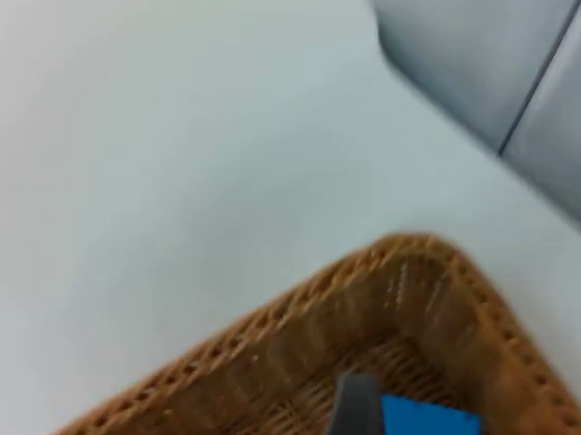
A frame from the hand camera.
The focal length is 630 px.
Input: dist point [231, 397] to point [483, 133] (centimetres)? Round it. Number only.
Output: 26
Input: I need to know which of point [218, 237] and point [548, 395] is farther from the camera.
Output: point [218, 237]
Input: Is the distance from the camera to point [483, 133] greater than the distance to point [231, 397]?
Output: Yes.
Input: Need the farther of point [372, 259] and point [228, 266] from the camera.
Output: point [228, 266]
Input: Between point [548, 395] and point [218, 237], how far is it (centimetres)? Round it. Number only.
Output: 21
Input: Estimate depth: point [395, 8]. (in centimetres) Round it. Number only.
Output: 44
